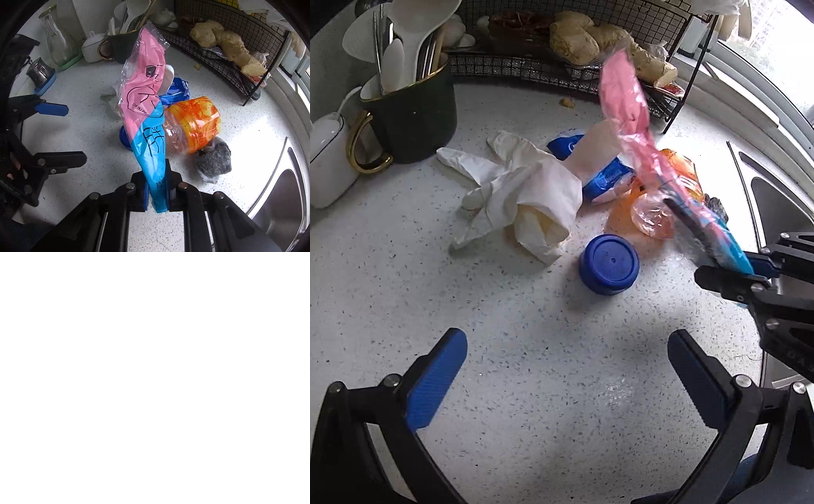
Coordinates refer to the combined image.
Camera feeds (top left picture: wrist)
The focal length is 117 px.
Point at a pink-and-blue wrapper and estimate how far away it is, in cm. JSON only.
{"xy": [144, 105], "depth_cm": 9.7}
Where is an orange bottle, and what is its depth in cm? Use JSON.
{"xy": [192, 124], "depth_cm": 11.3}
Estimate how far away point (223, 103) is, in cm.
18.6
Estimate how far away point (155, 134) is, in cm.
9.7
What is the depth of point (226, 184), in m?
0.139
